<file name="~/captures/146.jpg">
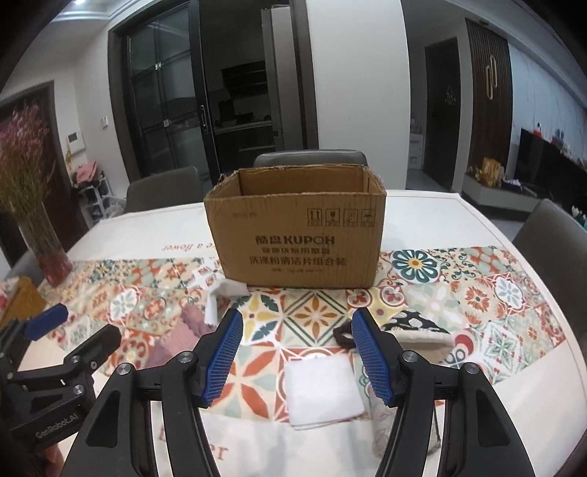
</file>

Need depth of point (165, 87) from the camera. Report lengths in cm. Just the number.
112.5
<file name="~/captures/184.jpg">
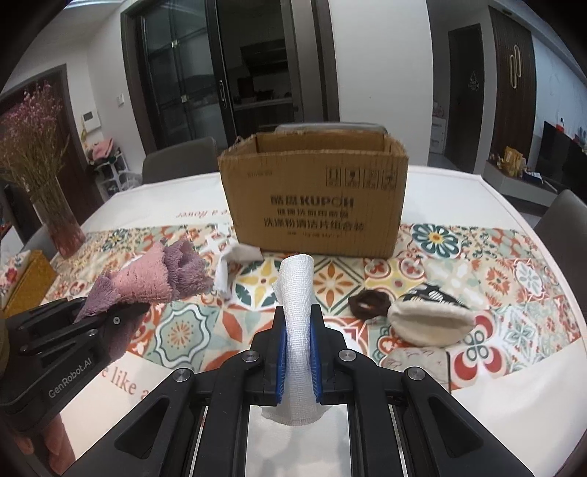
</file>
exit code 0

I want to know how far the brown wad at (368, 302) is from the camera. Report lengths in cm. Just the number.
24.6
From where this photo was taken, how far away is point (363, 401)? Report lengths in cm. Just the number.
5.3
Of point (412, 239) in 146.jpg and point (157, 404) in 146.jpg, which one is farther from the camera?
point (412, 239) in 146.jpg
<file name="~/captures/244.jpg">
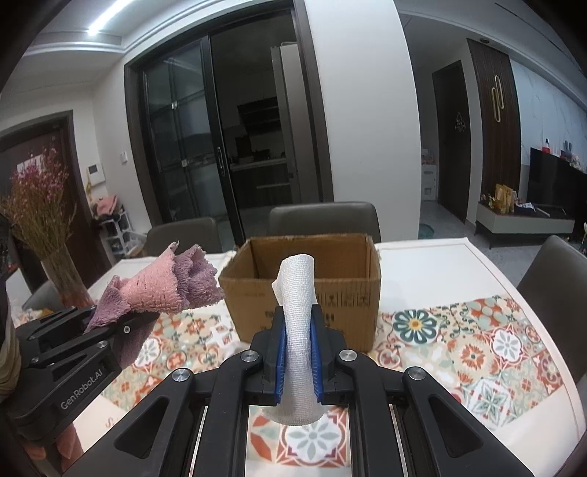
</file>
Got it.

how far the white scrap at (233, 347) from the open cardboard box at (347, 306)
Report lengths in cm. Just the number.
23.7
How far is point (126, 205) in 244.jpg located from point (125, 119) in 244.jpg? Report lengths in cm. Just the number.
81.5
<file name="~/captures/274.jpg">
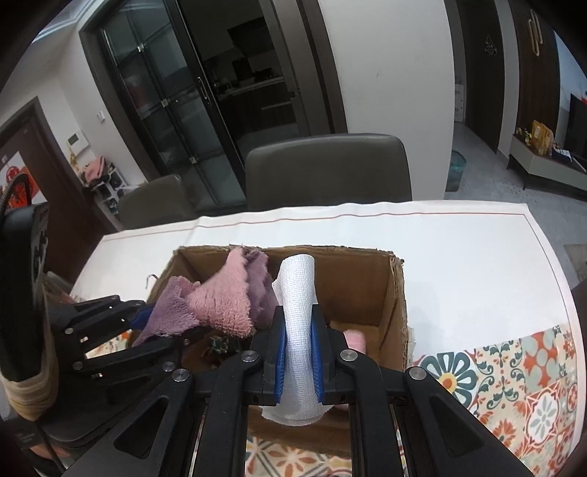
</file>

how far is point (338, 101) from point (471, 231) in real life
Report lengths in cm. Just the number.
93.9
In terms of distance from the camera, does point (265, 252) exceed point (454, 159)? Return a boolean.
False
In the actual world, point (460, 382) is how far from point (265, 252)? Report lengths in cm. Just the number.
28.4
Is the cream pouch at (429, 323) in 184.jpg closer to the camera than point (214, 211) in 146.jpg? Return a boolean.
True
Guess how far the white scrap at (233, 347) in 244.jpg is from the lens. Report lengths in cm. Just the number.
39.1
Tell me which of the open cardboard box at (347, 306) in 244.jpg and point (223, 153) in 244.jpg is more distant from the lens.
point (223, 153) in 244.jpg
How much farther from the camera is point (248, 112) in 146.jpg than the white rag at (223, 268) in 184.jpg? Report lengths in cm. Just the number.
280.7
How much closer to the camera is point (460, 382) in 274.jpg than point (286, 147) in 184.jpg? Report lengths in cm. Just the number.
17.7
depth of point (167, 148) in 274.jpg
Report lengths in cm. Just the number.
140.7
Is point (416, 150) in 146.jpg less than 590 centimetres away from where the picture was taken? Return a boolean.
True
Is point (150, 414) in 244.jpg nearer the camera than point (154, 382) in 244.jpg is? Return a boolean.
True
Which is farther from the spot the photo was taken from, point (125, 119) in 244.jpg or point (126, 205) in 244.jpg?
point (126, 205) in 244.jpg
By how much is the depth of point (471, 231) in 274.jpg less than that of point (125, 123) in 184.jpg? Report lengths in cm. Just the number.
94.9
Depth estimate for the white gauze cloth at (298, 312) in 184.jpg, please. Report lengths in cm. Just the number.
11.0
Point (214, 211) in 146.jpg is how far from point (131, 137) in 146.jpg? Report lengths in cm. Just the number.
188.9
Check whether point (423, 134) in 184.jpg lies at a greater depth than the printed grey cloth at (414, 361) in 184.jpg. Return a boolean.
True
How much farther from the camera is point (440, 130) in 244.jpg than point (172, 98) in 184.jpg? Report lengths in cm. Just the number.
129.2
